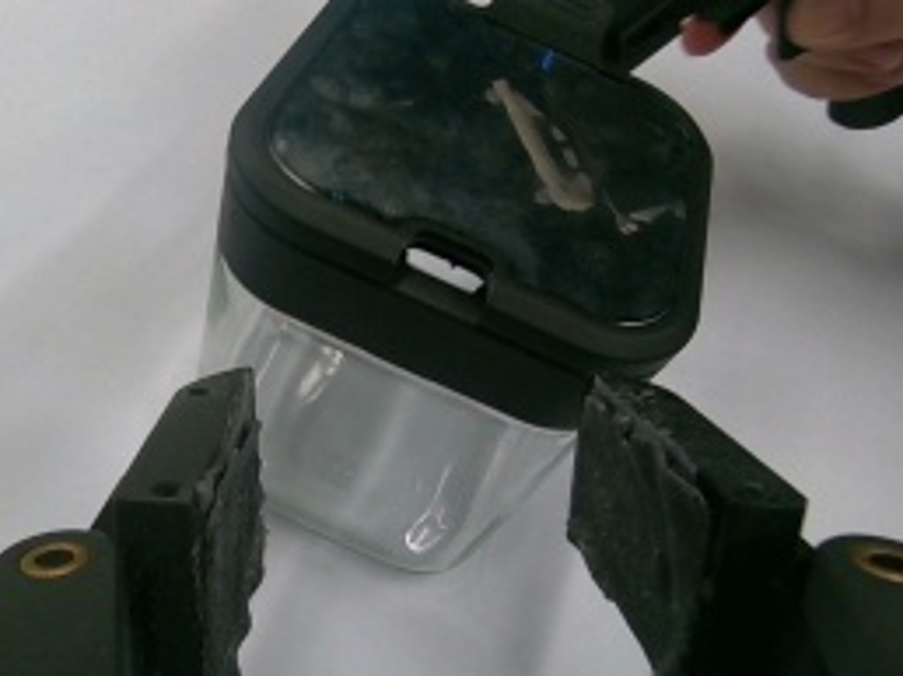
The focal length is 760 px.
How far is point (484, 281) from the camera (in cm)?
10.6
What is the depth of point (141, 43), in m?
0.255
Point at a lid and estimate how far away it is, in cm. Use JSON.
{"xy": [463, 218], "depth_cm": 10.9}
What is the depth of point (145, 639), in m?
0.074
